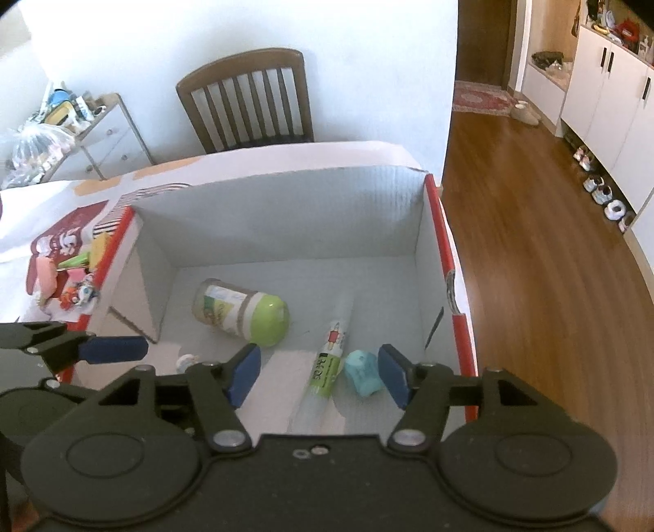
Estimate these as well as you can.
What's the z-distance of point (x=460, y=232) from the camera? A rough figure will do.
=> About 50 inches
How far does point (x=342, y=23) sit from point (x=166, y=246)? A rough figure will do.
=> About 36 inches
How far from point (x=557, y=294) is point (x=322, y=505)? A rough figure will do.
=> About 56 inches
